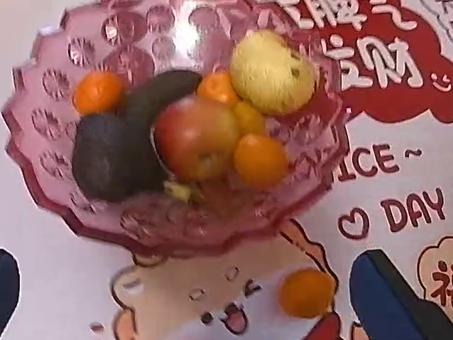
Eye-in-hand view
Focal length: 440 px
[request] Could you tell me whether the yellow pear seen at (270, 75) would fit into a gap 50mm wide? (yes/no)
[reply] No
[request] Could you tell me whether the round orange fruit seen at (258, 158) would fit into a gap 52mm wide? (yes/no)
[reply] Yes
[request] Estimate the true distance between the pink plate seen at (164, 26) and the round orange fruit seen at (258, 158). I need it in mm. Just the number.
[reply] 184
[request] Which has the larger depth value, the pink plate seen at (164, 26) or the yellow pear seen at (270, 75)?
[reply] pink plate
